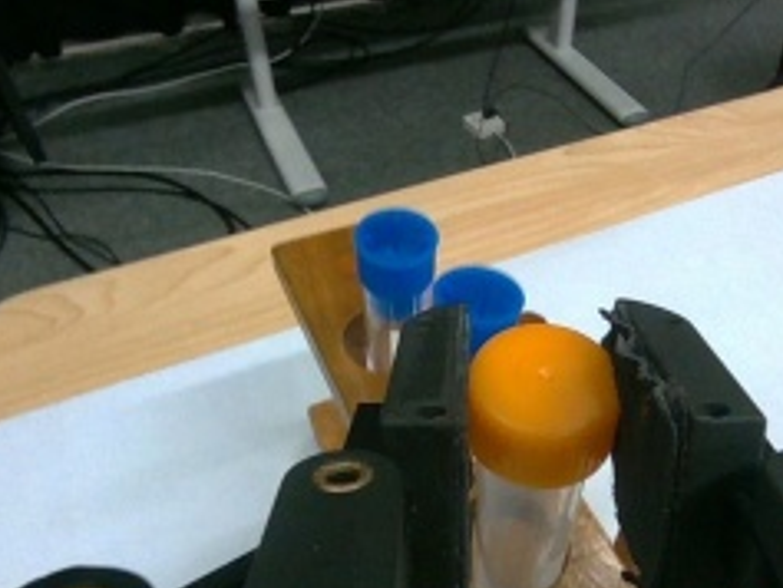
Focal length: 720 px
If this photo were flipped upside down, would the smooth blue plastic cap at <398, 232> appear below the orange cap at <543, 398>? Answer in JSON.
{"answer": "yes"}
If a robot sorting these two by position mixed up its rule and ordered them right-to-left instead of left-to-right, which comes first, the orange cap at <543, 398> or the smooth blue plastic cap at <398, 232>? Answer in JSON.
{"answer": "the orange cap"}
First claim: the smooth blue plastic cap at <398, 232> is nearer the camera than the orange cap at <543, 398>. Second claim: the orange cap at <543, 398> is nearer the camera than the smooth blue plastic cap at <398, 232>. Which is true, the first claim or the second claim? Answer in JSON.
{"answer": "the second claim"}
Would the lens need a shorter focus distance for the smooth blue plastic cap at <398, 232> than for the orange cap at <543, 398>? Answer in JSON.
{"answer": "no"}
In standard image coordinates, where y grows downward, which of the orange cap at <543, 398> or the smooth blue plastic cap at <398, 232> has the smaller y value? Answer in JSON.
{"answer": "the smooth blue plastic cap"}
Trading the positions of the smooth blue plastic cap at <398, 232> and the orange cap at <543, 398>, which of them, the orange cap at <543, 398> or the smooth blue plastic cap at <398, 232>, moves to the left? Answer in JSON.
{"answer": "the orange cap"}
